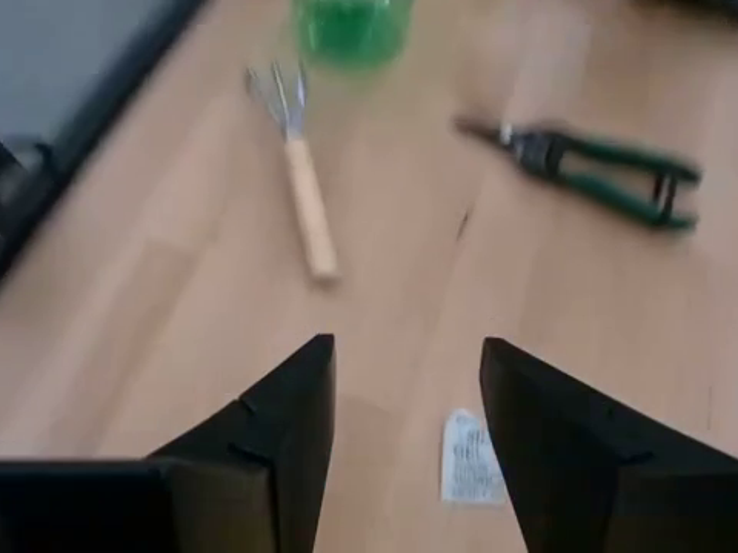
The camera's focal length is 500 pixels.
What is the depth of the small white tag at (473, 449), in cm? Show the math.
True size ~ 4.3 cm
Opposite edges: (473, 415), (473, 504)
Size in pixels = 504 - 415 = 89 px
Distance from the camera = focal length * true size / size in pixels = 500 * 4.3 / 89 = 24.2 cm
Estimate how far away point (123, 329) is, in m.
0.27
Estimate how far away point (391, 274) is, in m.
0.29
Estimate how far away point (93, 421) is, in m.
0.25
